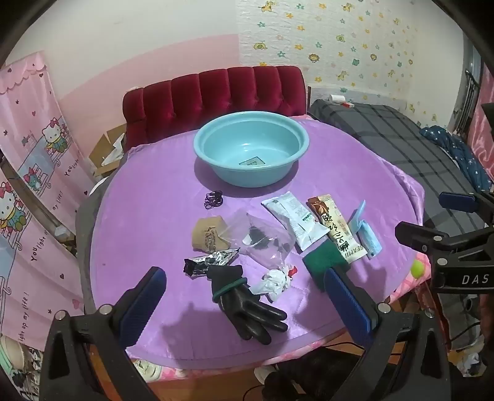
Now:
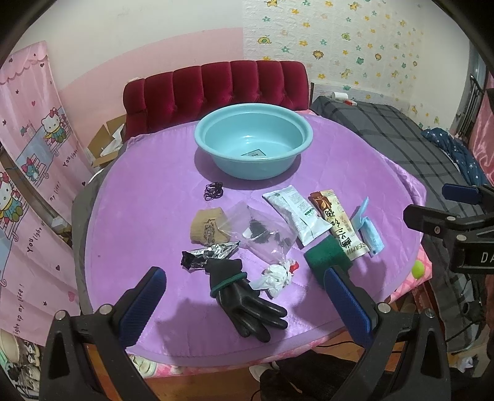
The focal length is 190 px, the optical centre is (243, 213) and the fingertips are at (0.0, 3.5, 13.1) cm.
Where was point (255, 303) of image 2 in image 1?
[256, 307]
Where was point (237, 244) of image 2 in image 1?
[237, 251]
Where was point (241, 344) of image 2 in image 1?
[243, 347]
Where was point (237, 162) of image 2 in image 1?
[236, 171]
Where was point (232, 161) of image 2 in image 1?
[230, 170]
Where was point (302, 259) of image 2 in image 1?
[301, 264]
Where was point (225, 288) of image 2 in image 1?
[227, 293]
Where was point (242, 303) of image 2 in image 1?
[243, 307]
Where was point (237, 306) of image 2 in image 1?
[238, 310]
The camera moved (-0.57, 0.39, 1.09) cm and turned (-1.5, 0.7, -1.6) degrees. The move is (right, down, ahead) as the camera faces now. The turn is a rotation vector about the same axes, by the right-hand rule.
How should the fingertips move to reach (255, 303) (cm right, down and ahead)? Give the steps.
In image 1: (256, 307)
Lens distortion: small
With the camera's turn undone = (256, 307) rotated by (1.5, -0.7, 1.6) degrees = (251, 301)
Shift in x = 251 − 255 = -4 px, too small to triangulate
Depth ≈ 25.0 cm
Right of the camera ≈ 1.7 cm
Down from the camera ≈ 13.0 cm
From the fingertips = (right, down, depth) − fingertips = (1.7, 13.0, 25.0) − (0.0, 3.5, 13.1) = (1.7, 9.5, 11.9) cm
Is that point where the fingertips would close? no
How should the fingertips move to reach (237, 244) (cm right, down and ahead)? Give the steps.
In image 1: (237, 251)
Lens distortion: small
With the camera's turn undone = (237, 251) rotated by (1.5, -0.7, 1.6) degrees = (234, 246)
Shift in x = 234 − 237 = -3 px, too small to triangulate
Depth ≈ 30.2 cm
Right of the camera ≈ -1.1 cm
Down from the camera ≈ 5.0 cm
From the fingertips = (right, down, depth) − fingertips = (-1.1, 5.0, 30.2) − (0.0, 3.5, 13.1) = (-1.1, 1.5, 17.1) cm
Is that point where the fingertips would close? no
